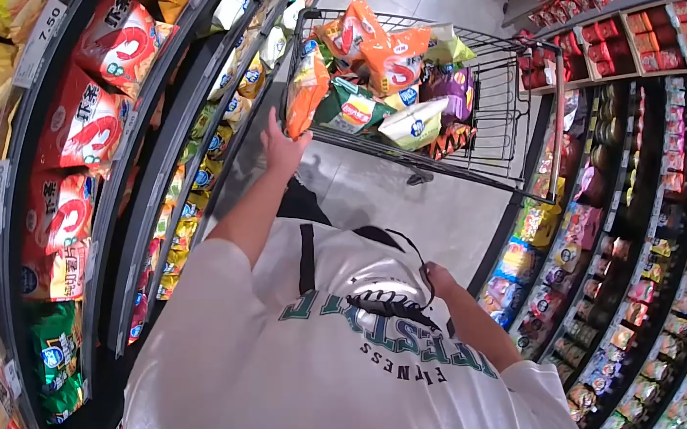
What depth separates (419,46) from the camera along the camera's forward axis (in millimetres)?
554

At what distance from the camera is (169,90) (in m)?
0.618

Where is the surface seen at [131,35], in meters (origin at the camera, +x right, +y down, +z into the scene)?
(-0.307, -0.257, 0.294)

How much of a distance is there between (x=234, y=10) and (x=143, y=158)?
0.441 metres

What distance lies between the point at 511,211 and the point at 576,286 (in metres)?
0.609

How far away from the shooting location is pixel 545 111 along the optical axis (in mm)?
1547

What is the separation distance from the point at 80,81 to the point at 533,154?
1.999m

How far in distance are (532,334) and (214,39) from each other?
1.750 m

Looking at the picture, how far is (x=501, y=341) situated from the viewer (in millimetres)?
401

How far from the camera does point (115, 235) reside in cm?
67.3

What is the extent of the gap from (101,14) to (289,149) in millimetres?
435

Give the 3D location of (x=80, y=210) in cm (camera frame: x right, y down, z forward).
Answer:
(-43.7, 0.1, 35.6)

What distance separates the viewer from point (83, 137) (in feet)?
0.948

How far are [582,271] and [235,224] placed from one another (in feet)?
4.758

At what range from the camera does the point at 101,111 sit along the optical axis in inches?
11.92

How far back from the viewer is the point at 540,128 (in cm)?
155.2

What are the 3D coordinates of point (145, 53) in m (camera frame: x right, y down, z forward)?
(-0.304, -0.247, 0.337)

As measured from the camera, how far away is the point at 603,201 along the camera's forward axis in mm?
1027
